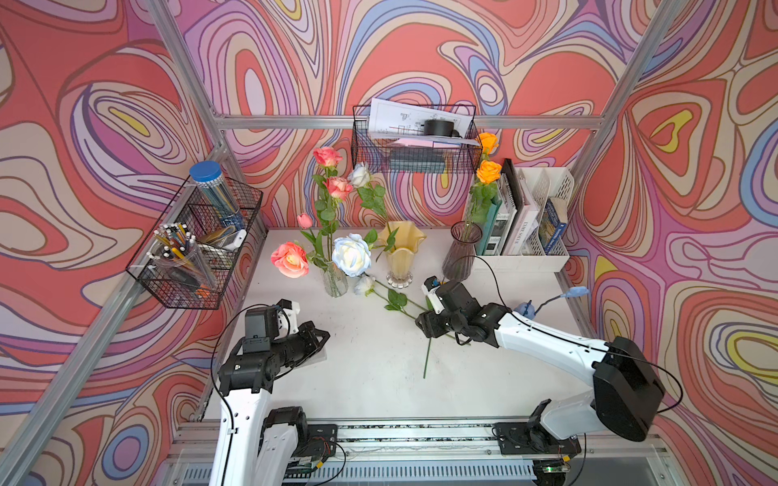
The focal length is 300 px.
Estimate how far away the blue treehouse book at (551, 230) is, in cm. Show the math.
Edges: (544, 252), (558, 208)
Actual size ≈ 16.1 cm
Apparent size = √((558 - 544)² + (252 - 208)²) = 46 px
Distance from the camera = focal length × actual size / apparent size = 300 × 16.1 / 46 = 105.0 cm
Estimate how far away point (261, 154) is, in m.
1.012
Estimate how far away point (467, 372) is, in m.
0.868
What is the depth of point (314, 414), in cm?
81.9
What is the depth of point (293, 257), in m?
0.594
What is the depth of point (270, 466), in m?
0.538
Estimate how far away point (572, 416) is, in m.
0.556
